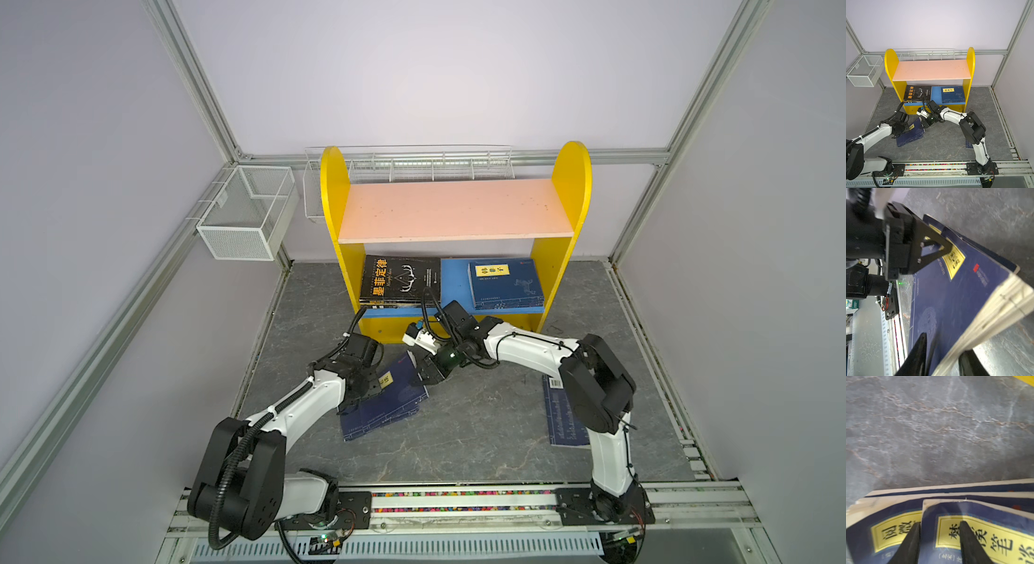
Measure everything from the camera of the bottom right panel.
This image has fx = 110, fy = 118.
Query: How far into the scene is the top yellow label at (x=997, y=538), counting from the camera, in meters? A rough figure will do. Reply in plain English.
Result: The top yellow label at (x=997, y=538) sits 0.09 m from the camera.
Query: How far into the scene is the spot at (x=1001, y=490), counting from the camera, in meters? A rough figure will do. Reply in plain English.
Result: The spot at (x=1001, y=490) sits 0.11 m from the camera.
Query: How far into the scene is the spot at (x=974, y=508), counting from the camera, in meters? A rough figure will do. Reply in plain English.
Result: The spot at (x=974, y=508) sits 0.09 m from the camera.
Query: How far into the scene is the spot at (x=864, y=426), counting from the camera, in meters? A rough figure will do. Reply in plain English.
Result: The spot at (x=864, y=426) sits 0.11 m from the camera.
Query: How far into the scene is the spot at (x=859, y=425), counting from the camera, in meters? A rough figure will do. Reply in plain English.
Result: The spot at (x=859, y=425) sits 0.10 m from the camera.
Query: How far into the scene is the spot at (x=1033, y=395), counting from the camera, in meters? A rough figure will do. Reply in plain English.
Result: The spot at (x=1033, y=395) sits 0.12 m from the camera.
